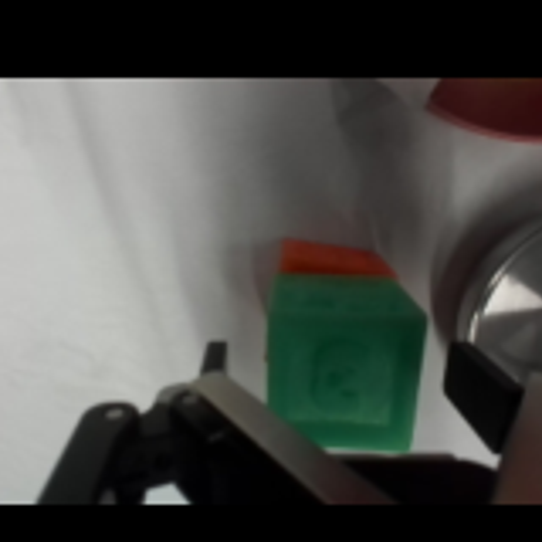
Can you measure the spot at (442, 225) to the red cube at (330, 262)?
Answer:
Approx. 0.072 m.
